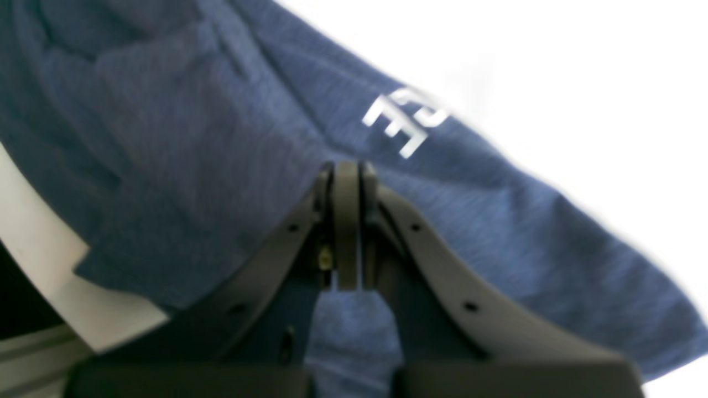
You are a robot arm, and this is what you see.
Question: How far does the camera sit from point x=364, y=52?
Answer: 188 mm

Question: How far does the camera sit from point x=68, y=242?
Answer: 197 mm

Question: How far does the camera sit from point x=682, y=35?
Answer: 174 mm

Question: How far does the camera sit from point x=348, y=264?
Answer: 98 mm

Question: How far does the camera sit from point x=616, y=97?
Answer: 175 mm

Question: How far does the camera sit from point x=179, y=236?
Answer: 183 mm

